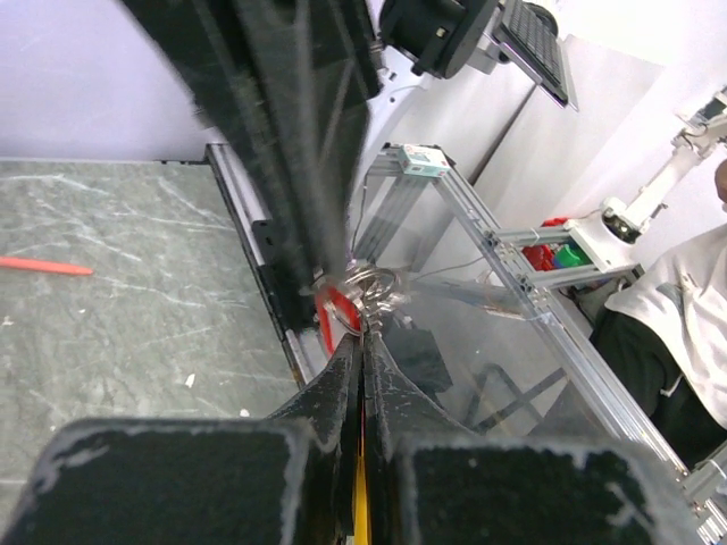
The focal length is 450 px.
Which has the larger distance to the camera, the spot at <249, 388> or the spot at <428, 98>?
the spot at <428, 98>
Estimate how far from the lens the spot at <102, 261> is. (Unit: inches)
21.6 in
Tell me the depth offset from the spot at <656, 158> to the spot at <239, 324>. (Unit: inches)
-64.6 in
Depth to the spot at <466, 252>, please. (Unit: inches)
39.5 in
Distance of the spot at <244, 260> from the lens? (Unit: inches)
25.2 in
